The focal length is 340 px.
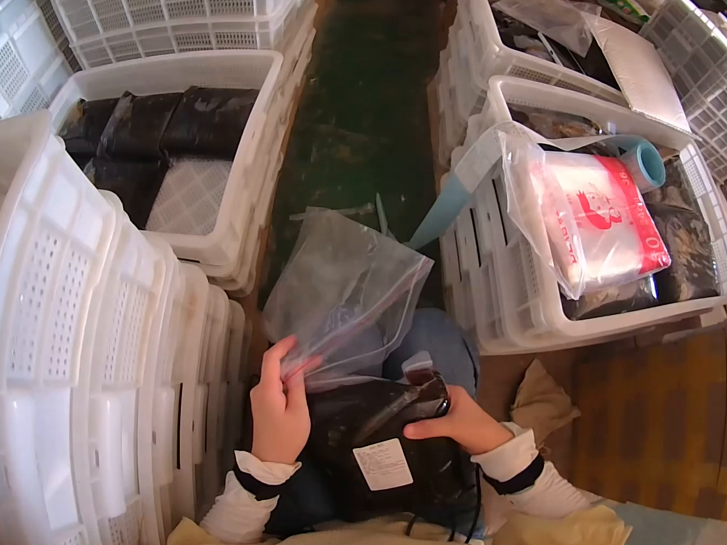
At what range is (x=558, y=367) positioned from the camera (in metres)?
0.690

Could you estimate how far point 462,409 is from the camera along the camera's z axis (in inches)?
12.85

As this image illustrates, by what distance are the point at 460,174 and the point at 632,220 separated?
0.283 m

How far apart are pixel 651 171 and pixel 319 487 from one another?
709 mm

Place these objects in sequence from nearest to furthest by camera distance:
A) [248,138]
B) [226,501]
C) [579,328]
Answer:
[226,501]
[579,328]
[248,138]

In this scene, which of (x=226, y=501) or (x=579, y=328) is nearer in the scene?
(x=226, y=501)

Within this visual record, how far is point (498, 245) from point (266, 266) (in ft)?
1.933

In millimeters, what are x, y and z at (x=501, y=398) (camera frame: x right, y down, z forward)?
(302, 285, 664)

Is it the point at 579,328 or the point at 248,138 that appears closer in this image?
the point at 579,328

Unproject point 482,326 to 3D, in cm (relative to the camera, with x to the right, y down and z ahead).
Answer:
(19.0, 8.9, 51.4)

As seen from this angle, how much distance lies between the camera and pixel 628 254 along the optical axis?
13.86 inches

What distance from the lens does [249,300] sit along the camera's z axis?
69.9 cm

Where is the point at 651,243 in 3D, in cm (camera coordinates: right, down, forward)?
(43.1, -4.1, 36.5)

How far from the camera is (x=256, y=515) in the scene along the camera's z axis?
0.899 ft

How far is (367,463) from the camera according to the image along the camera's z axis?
315 mm

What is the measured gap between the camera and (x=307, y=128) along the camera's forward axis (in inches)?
39.68

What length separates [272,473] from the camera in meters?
0.276

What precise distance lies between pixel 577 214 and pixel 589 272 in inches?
3.23

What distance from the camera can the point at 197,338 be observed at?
0.371 meters

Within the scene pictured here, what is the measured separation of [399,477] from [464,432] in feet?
0.290

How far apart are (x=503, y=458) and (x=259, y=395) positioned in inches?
10.31

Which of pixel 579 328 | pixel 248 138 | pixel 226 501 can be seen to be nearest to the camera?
pixel 226 501
